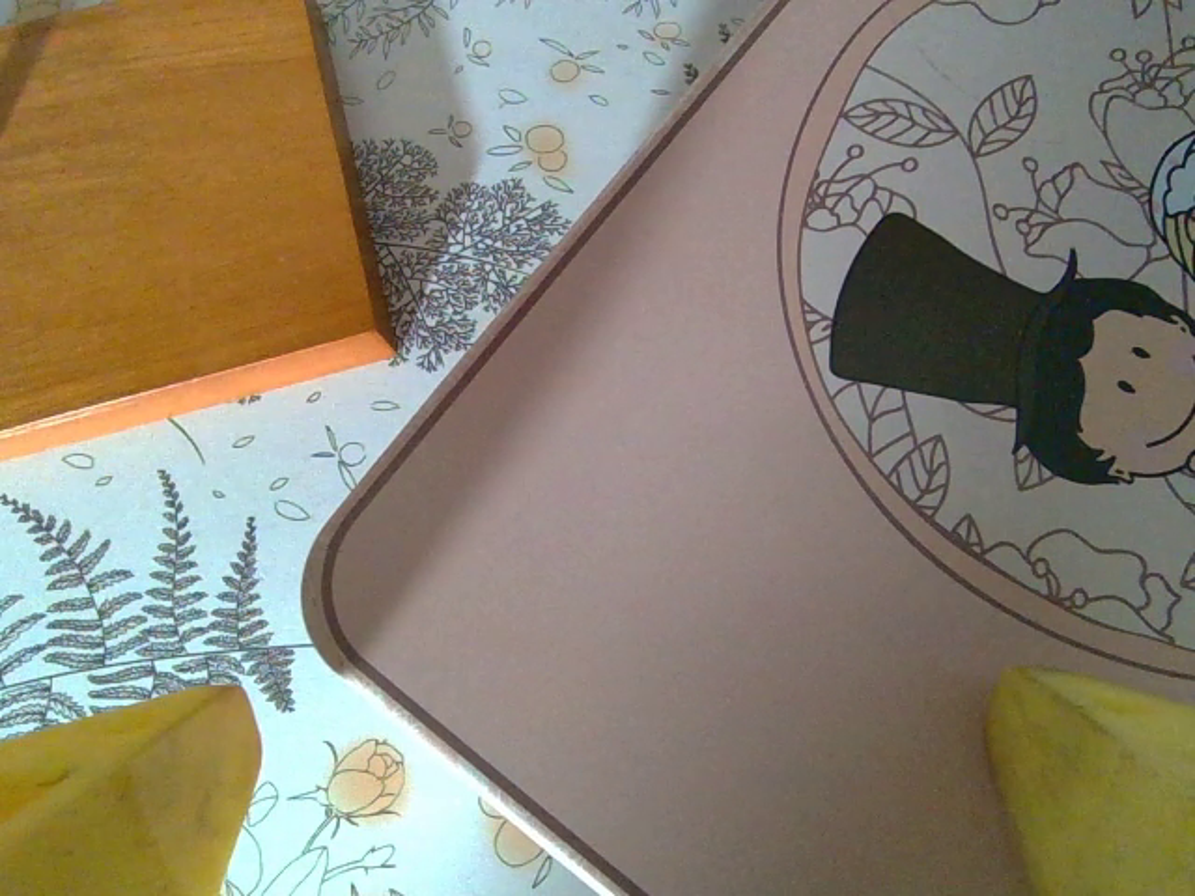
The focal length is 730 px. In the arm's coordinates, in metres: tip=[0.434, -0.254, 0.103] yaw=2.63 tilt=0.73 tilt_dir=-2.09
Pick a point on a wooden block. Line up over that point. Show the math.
Wooden block: at (183, 238)
Spot straight below the gripper: (617, 715)
Gap right in the picture ~ -0.111 m
Gap up in the picture ~ 0.112 m
Picture right, in the arm's axes = (cos(yaw), sin(yaw)) = (cos(2.63), sin(2.63)) = (-0.872, 0.490)
Picture up, in the arm's axes = (-sin(yaw), cos(yaw)) = (-0.490, -0.872)
Move = gap right * picture right + gap up * picture up = -0.111 * (-0.872, 0.490) + 0.112 * (-0.490, -0.872) = (0.042, -0.152) m
New position = tip + move = (0.434, -0.254) + (0.042, -0.152) = (0.476, -0.406) m
Distance to move = sqrt(0.042**2 + (-0.152)**2) = 0.158 m
Lined up to begin with (within 0.02 m)? 0.158 >= 0.02, so no
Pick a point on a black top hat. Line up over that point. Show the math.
Black top hat: at (927, 322)
Spot straight below the gripper: (617, 715)
Gap right in the picture ~ 0.046 m
Gap up in the picture ~ 0.055 m
Picture right, in the arm's axes = (cos(yaw), sin(yaw)) = (cos(2.63), sin(2.63)) = (-0.872, 0.490)
Picture up, in the arm's axes = (-sin(yaw), cos(yaw)) = (-0.490, -0.872)
Move = gap right * picture right + gap up * picture up = 0.046 * (-0.872, 0.490) + 0.055 * (-0.490, -0.872) = (-0.067, -0.025) m
New position = tip + move = (0.434, -0.254) + (-0.067, -0.025) = (0.367, -0.279) m
Distance to move = sqrt((-0.067)**2 + (-0.025)**2) = 0.072 m
Lined up to begin with (within 0.02 m)? 0.072 >= 0.02, so no
